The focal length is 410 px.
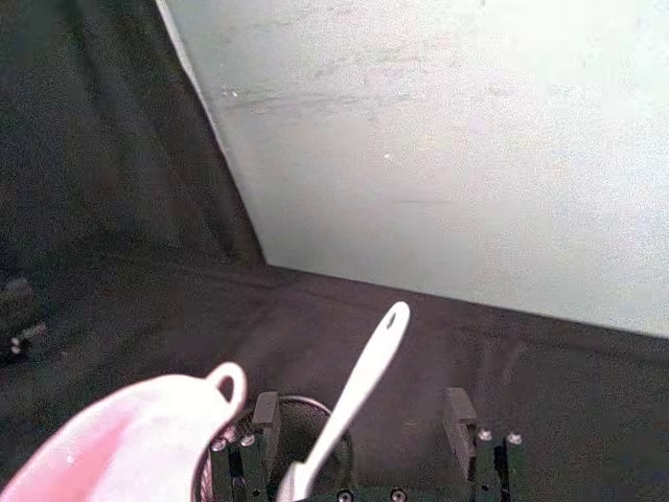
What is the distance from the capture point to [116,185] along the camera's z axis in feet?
2.867

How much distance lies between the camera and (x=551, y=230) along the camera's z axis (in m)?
0.658

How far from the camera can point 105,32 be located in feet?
2.517

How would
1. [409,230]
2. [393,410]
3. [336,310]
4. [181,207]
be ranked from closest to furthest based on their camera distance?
[393,410] < [336,310] < [409,230] < [181,207]

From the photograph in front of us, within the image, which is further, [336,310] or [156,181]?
[156,181]

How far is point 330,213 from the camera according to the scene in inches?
34.87

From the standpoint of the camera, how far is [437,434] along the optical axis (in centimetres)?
31.9

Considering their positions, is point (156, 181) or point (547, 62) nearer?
point (547, 62)

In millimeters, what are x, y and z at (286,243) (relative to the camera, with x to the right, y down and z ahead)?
(-116, -21, 1019)

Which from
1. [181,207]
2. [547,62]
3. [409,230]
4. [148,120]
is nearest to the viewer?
[547,62]

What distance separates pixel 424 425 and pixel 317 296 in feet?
0.693

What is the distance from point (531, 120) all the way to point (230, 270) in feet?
1.580

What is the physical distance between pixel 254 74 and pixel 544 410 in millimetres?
731

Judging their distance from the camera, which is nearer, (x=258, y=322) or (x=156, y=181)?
(x=258, y=322)

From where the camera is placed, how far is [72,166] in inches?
32.14

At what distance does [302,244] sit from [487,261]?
1.410ft

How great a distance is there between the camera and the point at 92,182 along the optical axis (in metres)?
0.847

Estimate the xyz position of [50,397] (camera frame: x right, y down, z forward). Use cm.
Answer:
(-32.1, 16.6, 46.2)

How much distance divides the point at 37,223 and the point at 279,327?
25.19 inches

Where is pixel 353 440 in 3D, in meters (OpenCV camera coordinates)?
(0.016, 0.153, 0.333)

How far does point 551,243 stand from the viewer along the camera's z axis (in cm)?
67.0

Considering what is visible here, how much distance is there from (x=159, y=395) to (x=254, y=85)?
2.073 ft

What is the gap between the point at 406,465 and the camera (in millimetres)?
305
